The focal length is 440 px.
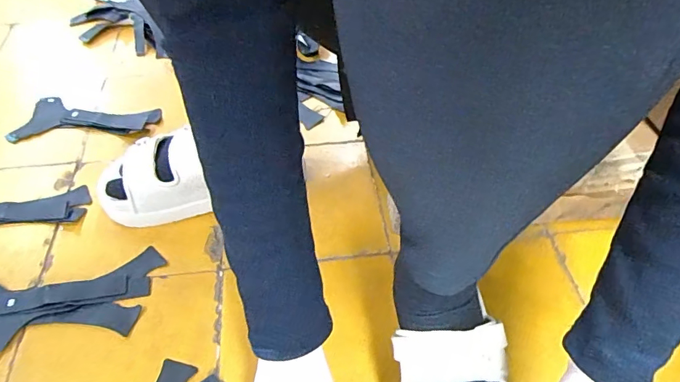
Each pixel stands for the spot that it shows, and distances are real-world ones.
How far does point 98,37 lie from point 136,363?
632 millimetres

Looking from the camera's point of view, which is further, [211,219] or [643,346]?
[211,219]

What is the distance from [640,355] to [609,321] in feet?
0.08

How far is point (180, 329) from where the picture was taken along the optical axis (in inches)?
18.12

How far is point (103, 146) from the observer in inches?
25.20

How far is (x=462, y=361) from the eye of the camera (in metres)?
0.36

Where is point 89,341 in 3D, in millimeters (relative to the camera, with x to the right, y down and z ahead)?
(-257, 155, 446)

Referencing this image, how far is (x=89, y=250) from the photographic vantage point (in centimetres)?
52.7

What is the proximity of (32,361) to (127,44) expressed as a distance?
57.1 cm

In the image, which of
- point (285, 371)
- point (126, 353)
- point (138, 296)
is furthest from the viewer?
point (138, 296)

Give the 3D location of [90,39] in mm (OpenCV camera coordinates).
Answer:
(-446, -268, 827)

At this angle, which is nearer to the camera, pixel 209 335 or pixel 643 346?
pixel 643 346

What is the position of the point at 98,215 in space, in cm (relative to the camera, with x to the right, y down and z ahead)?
(-30.0, 3.2, 55.7)

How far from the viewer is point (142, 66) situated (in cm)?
77.7

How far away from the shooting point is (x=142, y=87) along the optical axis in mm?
746

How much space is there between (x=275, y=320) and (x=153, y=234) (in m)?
0.29

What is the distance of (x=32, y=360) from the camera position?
436mm

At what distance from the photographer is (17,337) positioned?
17.62 inches

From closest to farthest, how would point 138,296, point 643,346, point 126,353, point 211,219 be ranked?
point 643,346, point 126,353, point 138,296, point 211,219

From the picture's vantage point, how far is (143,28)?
80.9 cm

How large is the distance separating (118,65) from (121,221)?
37.0 cm
